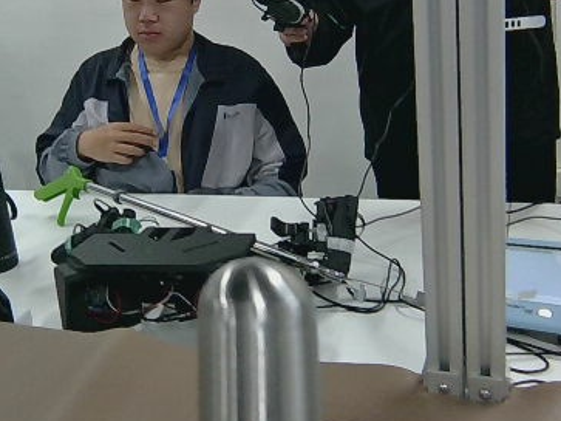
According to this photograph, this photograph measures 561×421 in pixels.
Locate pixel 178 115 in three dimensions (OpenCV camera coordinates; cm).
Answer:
(-23.1, -21.6, 160.0)

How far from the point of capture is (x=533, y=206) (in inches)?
50.68

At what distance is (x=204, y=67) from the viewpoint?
5.280ft

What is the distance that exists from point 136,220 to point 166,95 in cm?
54.5

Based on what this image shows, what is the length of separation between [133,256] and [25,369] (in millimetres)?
231

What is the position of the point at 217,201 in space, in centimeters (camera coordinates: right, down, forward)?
(-12.9, -1.7, 145.2)

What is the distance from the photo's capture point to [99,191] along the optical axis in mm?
1341

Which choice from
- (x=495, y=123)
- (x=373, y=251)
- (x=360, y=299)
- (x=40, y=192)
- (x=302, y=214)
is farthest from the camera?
(x=40, y=192)

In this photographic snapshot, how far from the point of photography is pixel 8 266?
122.6 centimetres

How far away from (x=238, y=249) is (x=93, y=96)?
908mm

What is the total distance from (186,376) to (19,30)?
253.3 centimetres

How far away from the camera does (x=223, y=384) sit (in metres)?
0.105

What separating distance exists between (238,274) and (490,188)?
19.13 inches

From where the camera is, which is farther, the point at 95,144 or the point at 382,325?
the point at 95,144

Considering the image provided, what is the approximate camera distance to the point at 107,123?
64.63 inches

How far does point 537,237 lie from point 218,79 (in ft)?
2.532

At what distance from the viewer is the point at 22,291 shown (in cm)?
113.9

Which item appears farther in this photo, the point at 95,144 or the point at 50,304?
the point at 95,144

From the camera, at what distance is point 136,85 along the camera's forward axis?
1.632m

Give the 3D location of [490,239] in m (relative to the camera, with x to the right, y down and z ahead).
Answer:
(0.162, 0.021, 0.582)

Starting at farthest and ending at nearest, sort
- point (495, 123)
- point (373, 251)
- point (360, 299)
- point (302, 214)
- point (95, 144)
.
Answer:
point (95, 144) > point (302, 214) > point (373, 251) > point (360, 299) > point (495, 123)

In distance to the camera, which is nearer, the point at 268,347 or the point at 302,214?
the point at 268,347

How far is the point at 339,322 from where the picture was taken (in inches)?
38.87
